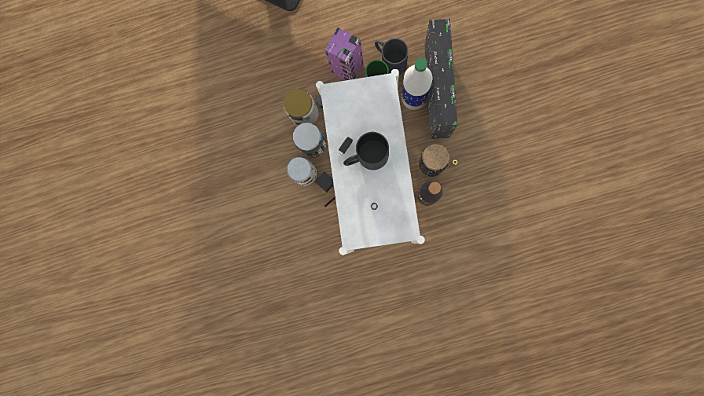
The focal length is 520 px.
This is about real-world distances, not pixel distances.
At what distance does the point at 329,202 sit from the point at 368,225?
331 mm

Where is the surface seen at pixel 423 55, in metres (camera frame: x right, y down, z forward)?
(0.218, -0.433, 1.583)

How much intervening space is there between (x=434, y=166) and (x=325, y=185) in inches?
12.76

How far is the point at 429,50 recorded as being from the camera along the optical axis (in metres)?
1.455

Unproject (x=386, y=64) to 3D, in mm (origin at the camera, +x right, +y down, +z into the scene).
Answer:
(97, -379, 1474)

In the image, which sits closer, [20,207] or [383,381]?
[383,381]

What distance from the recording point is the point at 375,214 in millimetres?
1248

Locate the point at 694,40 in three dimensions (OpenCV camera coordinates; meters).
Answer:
(1.010, -0.464, 1.535)

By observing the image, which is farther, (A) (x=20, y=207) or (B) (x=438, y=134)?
(A) (x=20, y=207)

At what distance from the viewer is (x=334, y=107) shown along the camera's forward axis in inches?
50.25

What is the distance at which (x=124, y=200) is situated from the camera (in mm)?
1606

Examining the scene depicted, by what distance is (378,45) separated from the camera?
60.94 inches

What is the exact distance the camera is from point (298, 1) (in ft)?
5.300

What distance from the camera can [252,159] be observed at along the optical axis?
5.219 ft

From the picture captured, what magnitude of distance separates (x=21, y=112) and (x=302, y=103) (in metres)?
0.927

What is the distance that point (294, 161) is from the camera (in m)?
1.470

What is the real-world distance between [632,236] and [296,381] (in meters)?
1.060

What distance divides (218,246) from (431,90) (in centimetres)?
77.9

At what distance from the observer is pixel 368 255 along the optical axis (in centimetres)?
154.4

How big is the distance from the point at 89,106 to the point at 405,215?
1081 mm
